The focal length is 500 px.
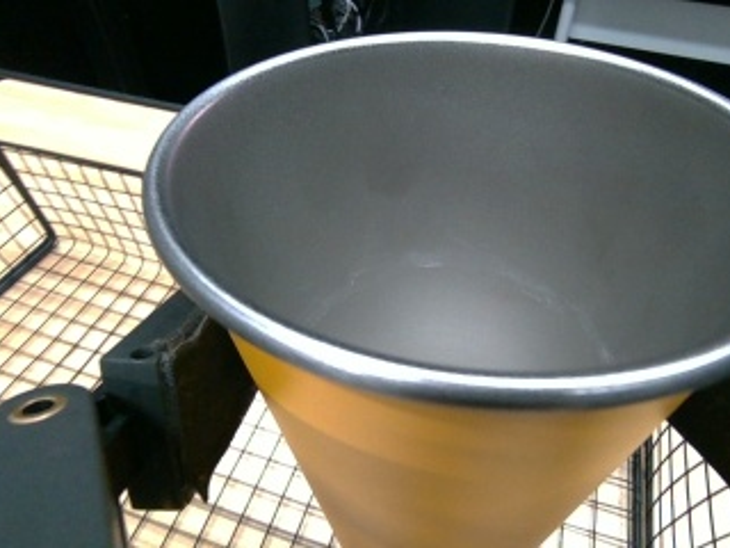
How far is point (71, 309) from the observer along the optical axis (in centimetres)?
29.7

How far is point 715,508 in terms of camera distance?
203 millimetres

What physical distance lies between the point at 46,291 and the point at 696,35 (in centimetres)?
167.9

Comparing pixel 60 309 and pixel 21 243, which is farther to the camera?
pixel 21 243

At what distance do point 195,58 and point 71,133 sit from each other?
1.284m

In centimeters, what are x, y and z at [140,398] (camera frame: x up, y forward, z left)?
(-1.6, 6.8, 2.9)

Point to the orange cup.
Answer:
[461,457]

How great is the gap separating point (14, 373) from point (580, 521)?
28.4 centimetres

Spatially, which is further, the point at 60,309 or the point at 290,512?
the point at 60,309

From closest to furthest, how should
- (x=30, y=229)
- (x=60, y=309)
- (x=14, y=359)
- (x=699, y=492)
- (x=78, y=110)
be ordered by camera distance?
1. (x=699, y=492)
2. (x=14, y=359)
3. (x=60, y=309)
4. (x=30, y=229)
5. (x=78, y=110)

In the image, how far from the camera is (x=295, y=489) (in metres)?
0.219

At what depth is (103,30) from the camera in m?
1.279

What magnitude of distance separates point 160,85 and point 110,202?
1397mm

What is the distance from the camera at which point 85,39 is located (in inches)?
51.53

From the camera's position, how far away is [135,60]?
4.592ft

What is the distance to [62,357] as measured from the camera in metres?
0.275

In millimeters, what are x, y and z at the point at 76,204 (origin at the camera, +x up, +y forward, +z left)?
(48, 362, 199)

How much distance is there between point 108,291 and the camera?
0.304m
